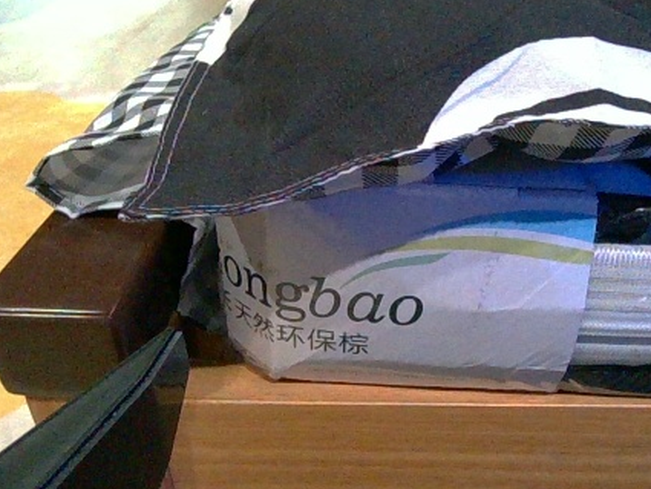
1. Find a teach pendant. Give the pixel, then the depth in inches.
I don't see the teach pendant anywhere in the frame.
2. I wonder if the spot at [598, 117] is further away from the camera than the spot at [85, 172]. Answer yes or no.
No
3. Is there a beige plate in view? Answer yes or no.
No
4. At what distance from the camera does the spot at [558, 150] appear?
6.4 inches
